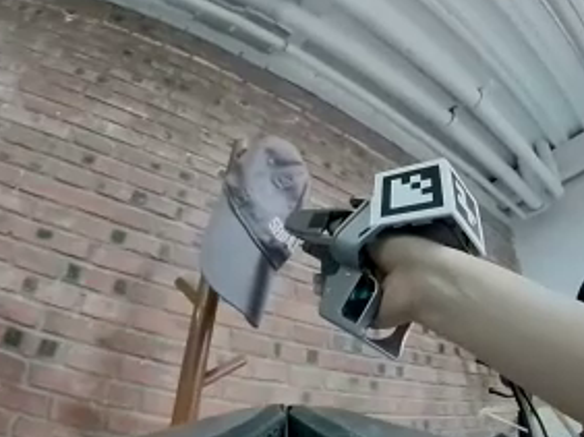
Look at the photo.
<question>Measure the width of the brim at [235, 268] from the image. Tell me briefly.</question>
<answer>The estimated width of the brim at [235, 268] is 6.6 cm.</answer>
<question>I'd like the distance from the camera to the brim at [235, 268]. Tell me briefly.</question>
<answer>Along the camera's viewing axis, the brim at [235, 268] is 33.3 cm out.</answer>
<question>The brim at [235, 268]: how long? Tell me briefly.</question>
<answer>The real-world length of the brim at [235, 268] comes to approximately 11.6 cm.</answer>
